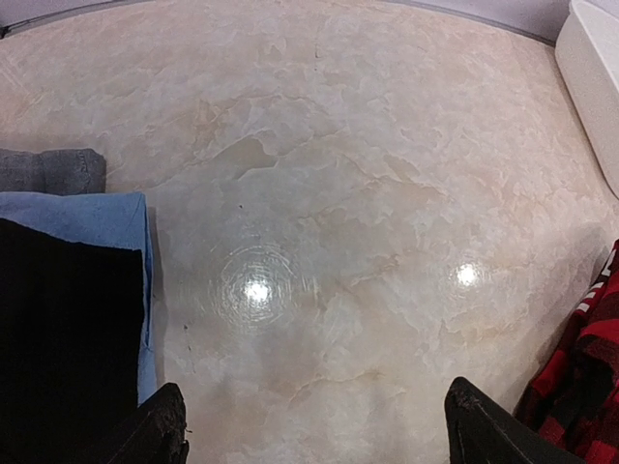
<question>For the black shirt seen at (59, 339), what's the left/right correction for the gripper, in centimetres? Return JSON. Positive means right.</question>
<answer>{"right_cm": -12.2}</answer>
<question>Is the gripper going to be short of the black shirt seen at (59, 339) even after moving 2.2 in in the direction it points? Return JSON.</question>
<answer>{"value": false}</answer>
